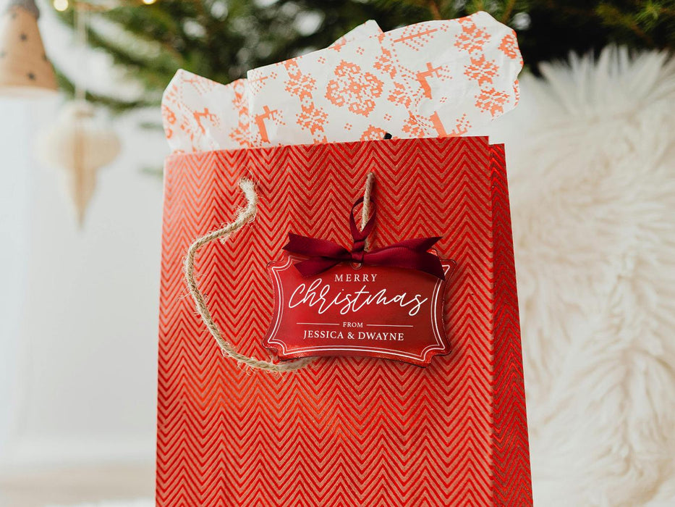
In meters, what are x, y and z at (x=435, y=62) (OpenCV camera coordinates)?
(0.07, -0.14, 0.39)

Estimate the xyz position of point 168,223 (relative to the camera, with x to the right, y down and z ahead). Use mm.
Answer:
(-134, -24, 434)

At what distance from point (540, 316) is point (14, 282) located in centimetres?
113

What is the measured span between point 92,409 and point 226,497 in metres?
1.02

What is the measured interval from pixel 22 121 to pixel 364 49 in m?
1.10

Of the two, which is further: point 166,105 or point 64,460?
point 64,460

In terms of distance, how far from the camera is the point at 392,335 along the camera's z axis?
36 centimetres

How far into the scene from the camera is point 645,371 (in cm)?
49

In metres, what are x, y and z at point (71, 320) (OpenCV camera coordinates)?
(-0.61, 0.15, 1.27)

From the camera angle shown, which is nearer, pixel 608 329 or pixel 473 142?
pixel 473 142

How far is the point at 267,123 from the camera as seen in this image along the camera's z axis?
0.42 m

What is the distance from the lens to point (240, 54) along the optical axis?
708 mm

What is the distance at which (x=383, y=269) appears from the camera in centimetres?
37

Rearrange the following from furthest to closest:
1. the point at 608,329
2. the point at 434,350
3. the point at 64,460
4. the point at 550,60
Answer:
the point at 64,460
the point at 550,60
the point at 608,329
the point at 434,350

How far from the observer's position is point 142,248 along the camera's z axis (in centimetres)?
128

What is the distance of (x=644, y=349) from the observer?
1.61ft

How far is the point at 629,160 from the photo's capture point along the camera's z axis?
0.51 m

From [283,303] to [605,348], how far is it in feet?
1.01

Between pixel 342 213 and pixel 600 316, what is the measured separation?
28cm

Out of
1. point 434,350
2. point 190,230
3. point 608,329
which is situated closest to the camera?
point 434,350

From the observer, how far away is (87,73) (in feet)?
4.19

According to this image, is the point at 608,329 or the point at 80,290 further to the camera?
the point at 80,290

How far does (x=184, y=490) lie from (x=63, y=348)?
1.01 meters
